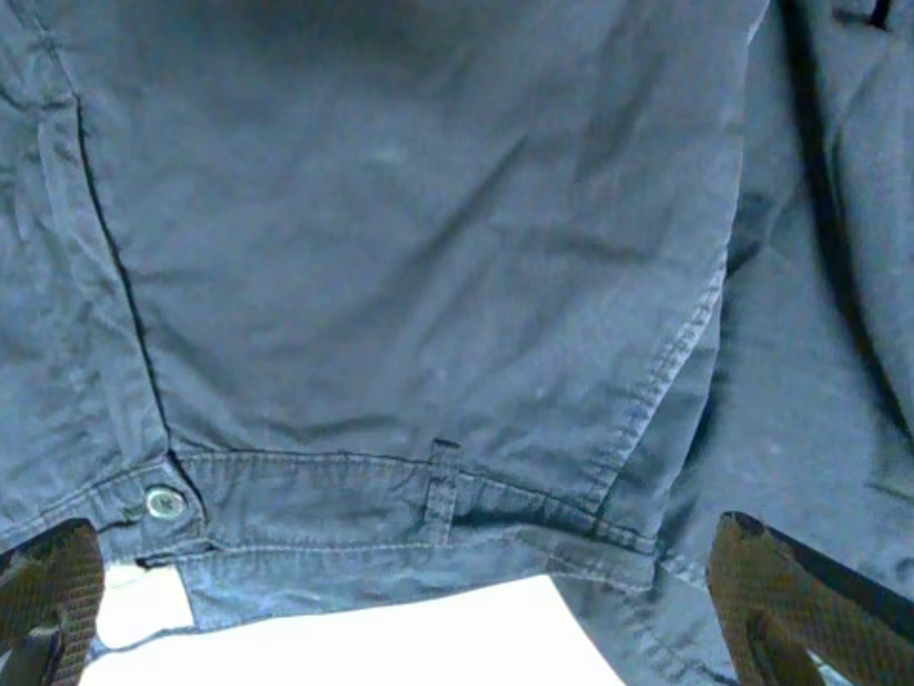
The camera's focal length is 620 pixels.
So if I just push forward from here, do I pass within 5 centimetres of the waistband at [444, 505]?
no
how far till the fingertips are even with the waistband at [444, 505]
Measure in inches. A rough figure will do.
Estimated 5 inches.
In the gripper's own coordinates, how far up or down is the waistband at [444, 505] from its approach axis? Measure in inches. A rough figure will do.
Move 4 inches down.
